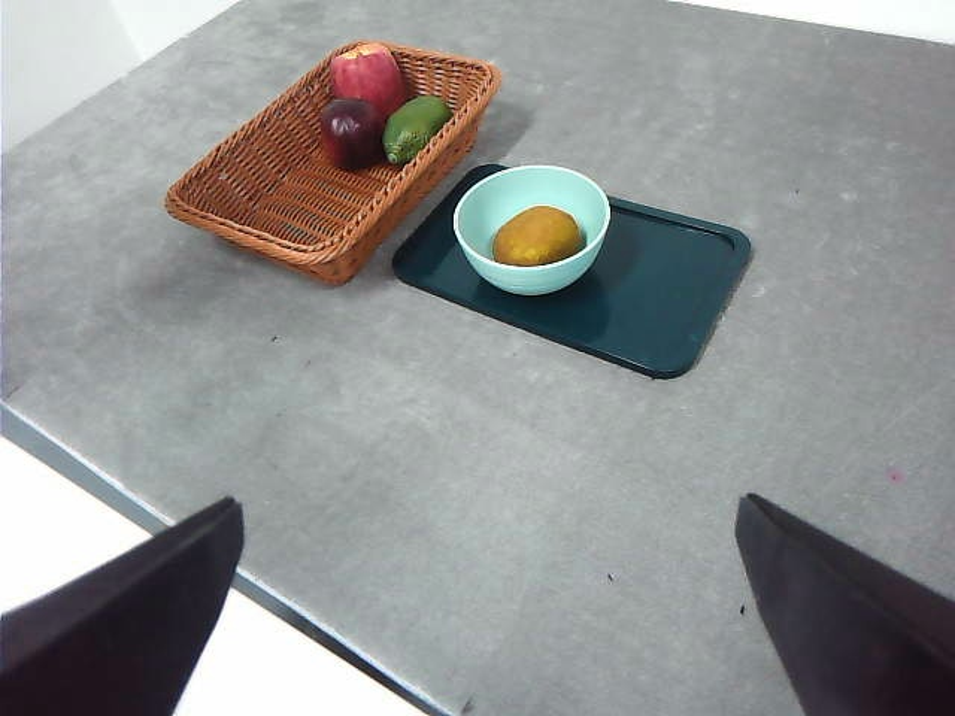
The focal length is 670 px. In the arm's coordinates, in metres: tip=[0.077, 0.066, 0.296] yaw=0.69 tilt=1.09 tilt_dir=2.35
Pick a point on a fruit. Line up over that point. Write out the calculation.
Fruit: pixel (537, 236)
Spot straight below the gripper: below the image
Offset right in the image: about 0.003 m
Offset up in the image: about 0.350 m
Image right, in the arm's axes = (cos(yaw), sin(yaw)) = (cos(0.69), sin(0.69)) = (0.771, 0.637)
Image up, in the arm's axes = (-sin(yaw), cos(yaw)) = (-0.637, 0.771)
Move = offset right * image right + offset up * image up = 0.003 * (0.771, 0.637) + 0.350 * (-0.637, 0.771) = (-0.221, 0.272) m
Goal = tip + move = (0.077, 0.066) + (-0.221, 0.272) = (-0.144, 0.338) m
Length of the move = sqrt((-0.221)^2 + 0.272^2) = 0.350 m
Lined up before the move (within 0.02 m)? 0.350 >= 0.02, so no
